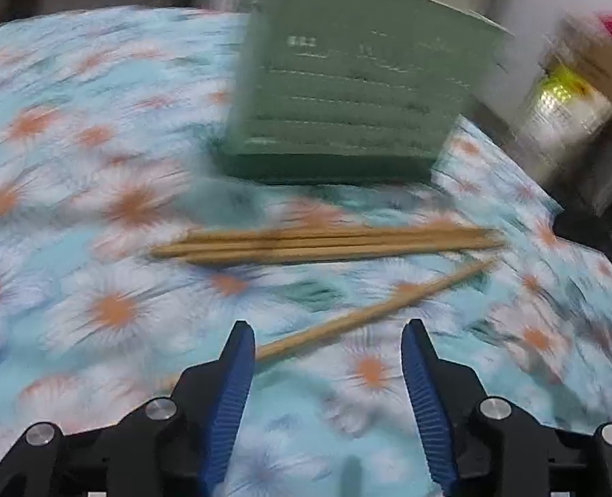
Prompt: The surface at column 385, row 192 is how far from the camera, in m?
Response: 0.279 m

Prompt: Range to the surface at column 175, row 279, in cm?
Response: 17.8 cm

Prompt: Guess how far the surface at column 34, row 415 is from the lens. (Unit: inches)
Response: 4.6 in

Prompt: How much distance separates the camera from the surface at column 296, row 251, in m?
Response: 0.209 m

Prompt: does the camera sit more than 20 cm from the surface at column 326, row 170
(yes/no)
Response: yes

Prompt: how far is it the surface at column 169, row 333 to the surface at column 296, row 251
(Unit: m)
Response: 0.078 m

